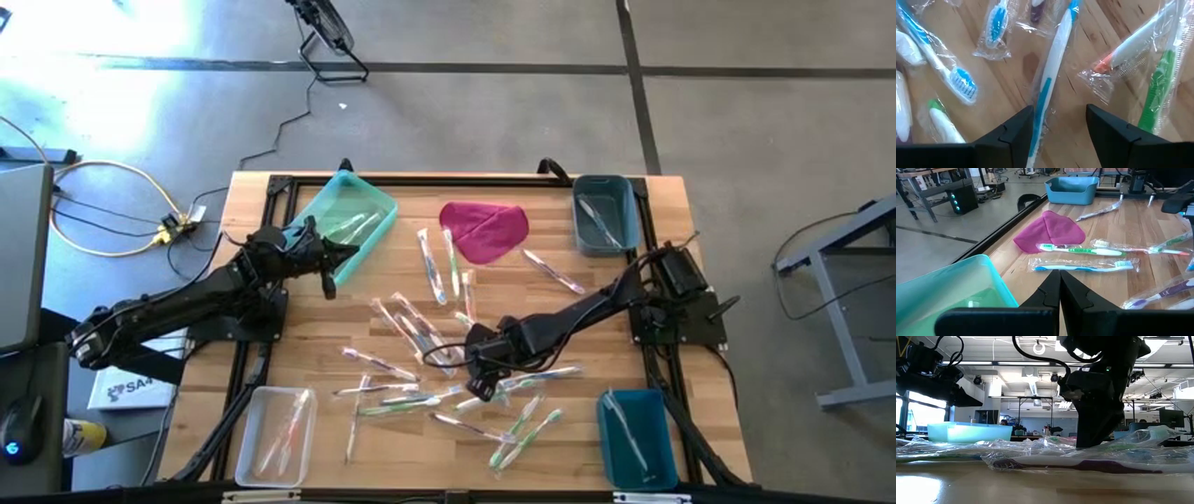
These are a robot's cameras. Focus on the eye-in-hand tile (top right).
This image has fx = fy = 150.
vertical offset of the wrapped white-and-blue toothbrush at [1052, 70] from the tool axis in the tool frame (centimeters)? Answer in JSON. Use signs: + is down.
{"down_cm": -2.7}
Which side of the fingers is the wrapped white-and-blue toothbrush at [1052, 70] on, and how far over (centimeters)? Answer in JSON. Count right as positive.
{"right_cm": -0.8}
